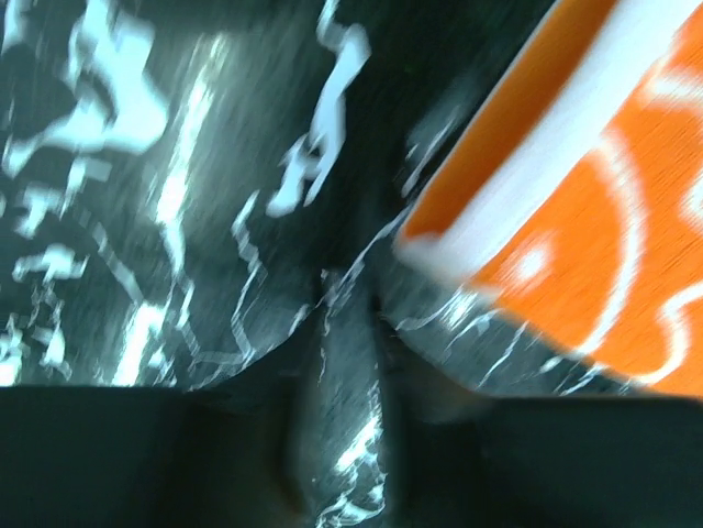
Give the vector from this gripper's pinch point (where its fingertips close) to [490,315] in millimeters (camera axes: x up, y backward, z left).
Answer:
(2, -5, -51)

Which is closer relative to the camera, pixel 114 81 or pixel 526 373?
pixel 114 81

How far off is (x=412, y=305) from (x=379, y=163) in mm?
53

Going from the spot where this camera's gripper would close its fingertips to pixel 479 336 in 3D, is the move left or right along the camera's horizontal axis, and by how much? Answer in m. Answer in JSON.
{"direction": "right", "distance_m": 0.049}

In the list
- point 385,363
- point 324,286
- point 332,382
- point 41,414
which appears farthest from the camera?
point 332,382

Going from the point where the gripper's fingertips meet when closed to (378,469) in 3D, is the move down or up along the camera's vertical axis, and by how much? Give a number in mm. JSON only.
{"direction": "down", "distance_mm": 21}

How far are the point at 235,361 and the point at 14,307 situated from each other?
0.250ft

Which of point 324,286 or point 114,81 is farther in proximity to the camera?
point 324,286

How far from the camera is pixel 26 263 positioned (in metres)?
0.14

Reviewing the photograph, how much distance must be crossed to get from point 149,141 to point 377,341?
0.08 meters

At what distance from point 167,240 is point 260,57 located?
0.06m

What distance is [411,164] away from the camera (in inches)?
4.85

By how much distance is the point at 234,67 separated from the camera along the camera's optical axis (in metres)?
0.11

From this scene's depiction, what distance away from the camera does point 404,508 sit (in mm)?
64

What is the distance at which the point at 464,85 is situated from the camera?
0.11 m

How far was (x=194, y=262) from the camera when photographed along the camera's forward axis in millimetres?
138

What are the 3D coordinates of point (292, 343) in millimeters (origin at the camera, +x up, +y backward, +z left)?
(-19, -107, 15)

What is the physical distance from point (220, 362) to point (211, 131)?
3.41 inches

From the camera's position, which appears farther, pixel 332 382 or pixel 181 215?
pixel 332 382

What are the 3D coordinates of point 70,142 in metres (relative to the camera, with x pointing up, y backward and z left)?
(0.034, -0.116, 0.077)

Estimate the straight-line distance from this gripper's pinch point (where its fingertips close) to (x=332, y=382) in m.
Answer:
0.03

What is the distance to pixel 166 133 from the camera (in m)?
0.12

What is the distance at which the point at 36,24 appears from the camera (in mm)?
101

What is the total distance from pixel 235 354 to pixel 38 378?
77 mm

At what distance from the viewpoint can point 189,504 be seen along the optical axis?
0.03 meters

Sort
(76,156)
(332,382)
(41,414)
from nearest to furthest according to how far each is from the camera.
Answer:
(41,414)
(76,156)
(332,382)

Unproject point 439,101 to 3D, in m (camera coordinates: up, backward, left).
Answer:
(0.045, -0.114, -0.023)
